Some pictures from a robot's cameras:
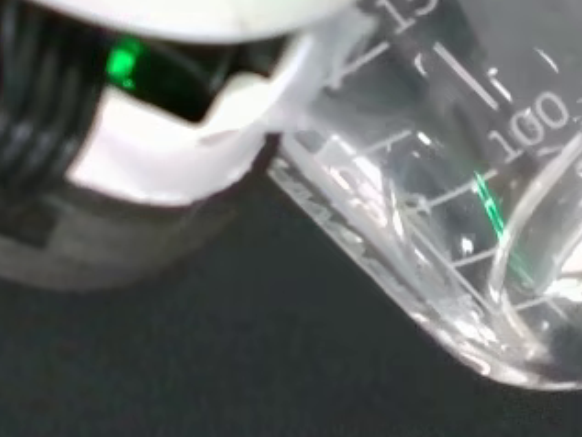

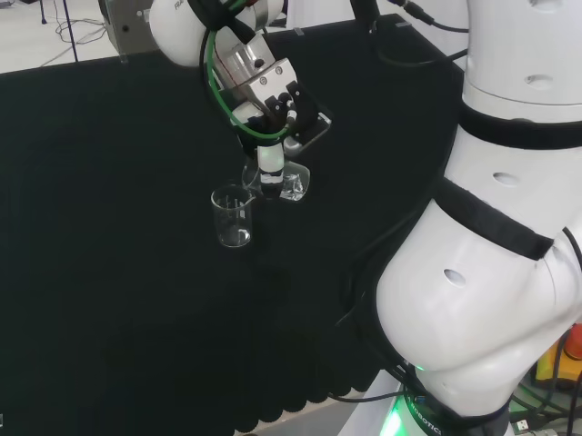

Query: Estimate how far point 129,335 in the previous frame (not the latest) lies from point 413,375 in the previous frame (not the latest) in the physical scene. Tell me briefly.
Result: I'd say 66 mm.
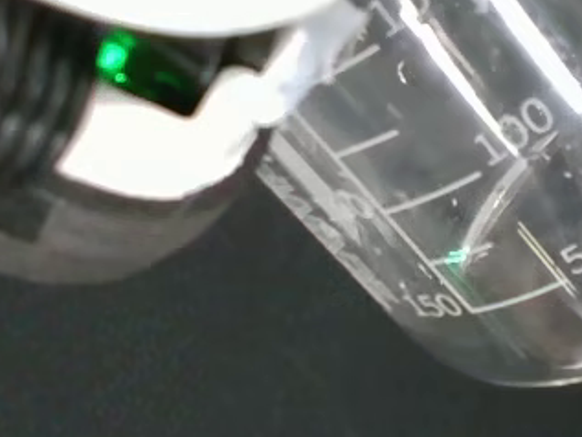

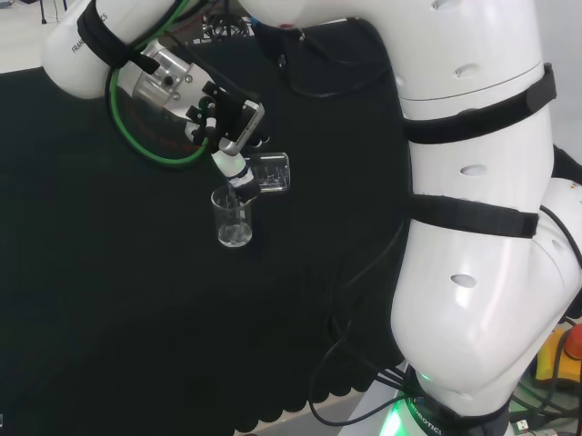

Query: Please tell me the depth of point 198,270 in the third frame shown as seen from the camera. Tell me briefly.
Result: Its depth is about 290 mm.
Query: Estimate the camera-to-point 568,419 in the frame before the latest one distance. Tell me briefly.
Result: About 361 mm.
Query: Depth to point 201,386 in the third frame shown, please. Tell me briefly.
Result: Its depth is about 292 mm.
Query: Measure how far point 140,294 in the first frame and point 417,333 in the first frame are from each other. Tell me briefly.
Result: Somewhere around 64 mm.
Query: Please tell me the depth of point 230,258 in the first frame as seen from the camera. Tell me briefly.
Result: Roughly 258 mm from the viewpoint.
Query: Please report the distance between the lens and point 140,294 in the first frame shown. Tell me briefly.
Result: Estimated at 253 mm.
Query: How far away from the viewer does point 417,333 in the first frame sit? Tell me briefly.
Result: I'd estimate 260 mm.
